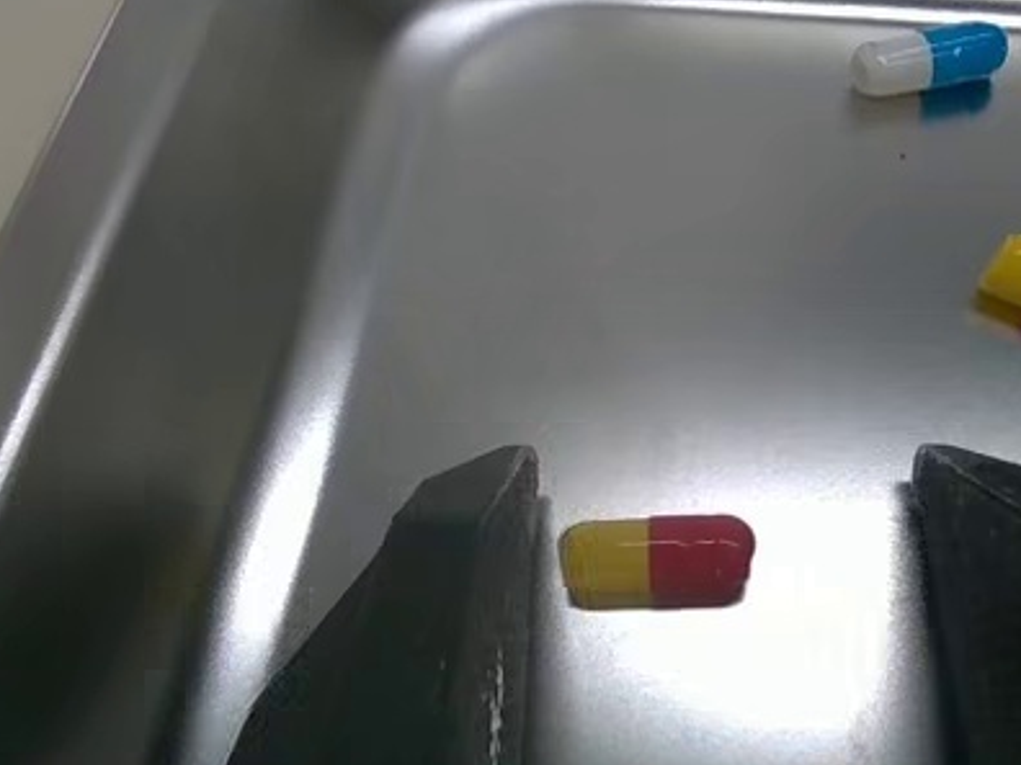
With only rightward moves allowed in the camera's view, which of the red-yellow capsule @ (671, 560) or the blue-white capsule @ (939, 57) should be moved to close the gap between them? the red-yellow capsule
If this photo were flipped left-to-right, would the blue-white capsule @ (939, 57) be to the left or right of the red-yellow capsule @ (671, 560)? left
